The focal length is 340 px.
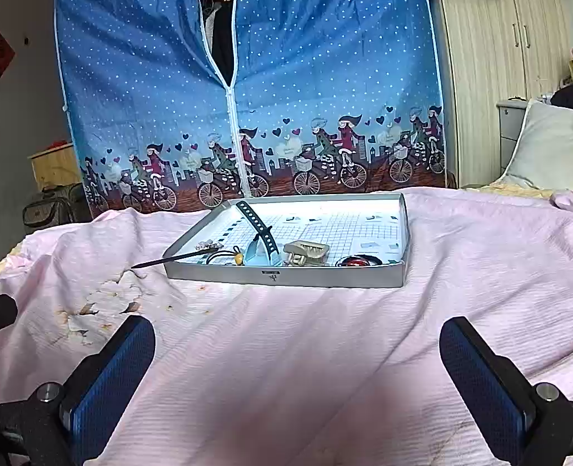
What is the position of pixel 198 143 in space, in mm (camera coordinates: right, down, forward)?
(-323, -326, 1194)

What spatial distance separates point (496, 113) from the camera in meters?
1.125

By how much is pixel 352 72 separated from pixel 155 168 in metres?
0.815

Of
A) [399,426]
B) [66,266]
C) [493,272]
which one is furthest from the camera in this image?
[66,266]

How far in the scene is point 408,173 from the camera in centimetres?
121.4

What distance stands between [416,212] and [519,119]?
84.3cm

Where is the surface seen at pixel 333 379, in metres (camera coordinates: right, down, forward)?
(0.039, 0.124, 0.269)

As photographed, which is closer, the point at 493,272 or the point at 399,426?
the point at 399,426

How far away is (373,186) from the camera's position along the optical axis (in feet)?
4.001

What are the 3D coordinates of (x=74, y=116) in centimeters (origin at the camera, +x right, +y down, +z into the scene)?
(-92.0, -49.2, 120.8)

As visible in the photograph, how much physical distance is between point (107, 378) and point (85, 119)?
1474 millimetres

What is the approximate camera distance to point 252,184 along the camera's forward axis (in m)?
1.242

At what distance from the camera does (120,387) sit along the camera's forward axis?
80 millimetres

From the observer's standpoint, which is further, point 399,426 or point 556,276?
point 556,276

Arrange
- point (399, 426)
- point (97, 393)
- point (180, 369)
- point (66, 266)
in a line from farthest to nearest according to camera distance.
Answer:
point (66, 266), point (180, 369), point (399, 426), point (97, 393)

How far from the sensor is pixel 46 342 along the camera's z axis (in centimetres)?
32.5

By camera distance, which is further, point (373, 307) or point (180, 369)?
point (373, 307)

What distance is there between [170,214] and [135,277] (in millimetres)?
301

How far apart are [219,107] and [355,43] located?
0.531 meters

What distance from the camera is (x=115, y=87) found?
1144 millimetres

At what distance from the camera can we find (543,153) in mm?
687

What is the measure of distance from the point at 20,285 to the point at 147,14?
108.9 cm

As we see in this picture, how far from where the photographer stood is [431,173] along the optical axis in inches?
48.56
